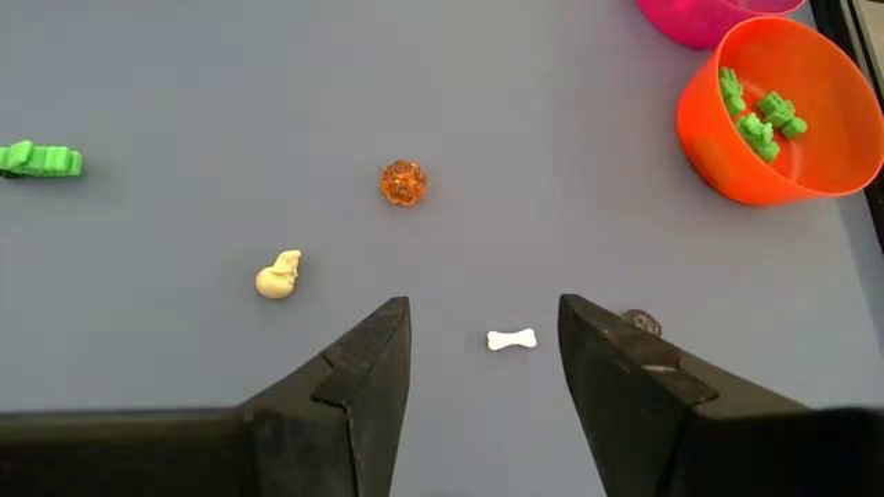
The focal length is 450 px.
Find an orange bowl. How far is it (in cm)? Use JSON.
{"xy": [783, 60], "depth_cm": 29.2}
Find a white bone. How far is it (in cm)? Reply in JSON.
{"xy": [522, 338], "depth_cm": 22.3}
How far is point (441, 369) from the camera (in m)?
0.21
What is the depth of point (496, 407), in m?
0.21
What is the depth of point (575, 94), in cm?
27.7
